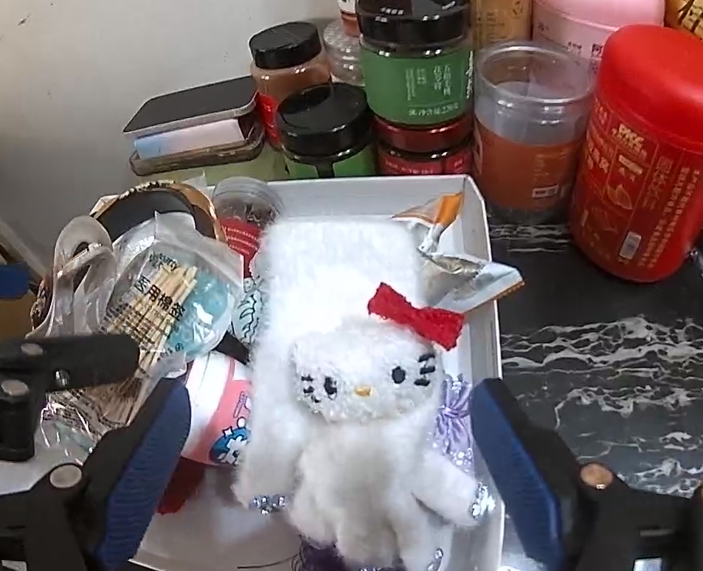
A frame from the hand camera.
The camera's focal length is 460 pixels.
How much farther from the viewer is the spot at pixel (120, 174) than the spot at pixel (240, 198)? [inches] Answer in JSON.

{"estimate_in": 8.7}

Pick the nearer of the spot at pixel (477, 62) and the spot at pixel (484, 542). Answer in JSON.

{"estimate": "spot at pixel (484, 542)"}

I want to know how far the spot at pixel (12, 526) is from the camera. [inches] Answer in JSON.

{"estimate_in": 2.4}

